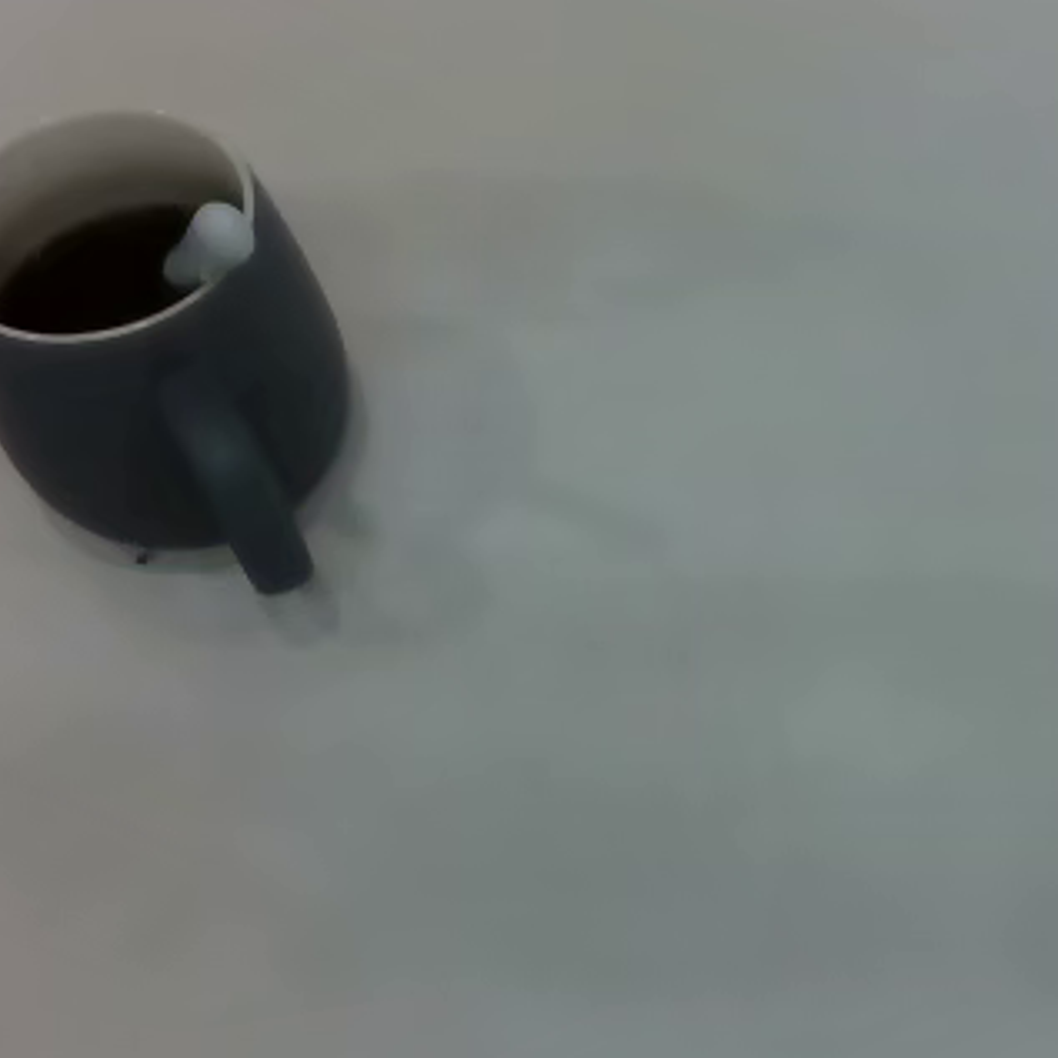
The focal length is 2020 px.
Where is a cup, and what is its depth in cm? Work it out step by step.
Position in the image: (121, 362)
Opposite edges: (41, 128), (273, 591)
Span in the image = √((273 − 41)² + (591 − 128)²) = 518 px
Physical span ≈ 13.5 cm
Distance from the camera = focal length × physical span ÷ span in the image = 2020 × 13.5 ÷ 518 = 52.6 cm
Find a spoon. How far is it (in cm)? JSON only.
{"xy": [211, 245], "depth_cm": 50.5}
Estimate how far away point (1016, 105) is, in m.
0.644
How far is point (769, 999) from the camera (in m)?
0.494
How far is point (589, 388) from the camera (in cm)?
58.7
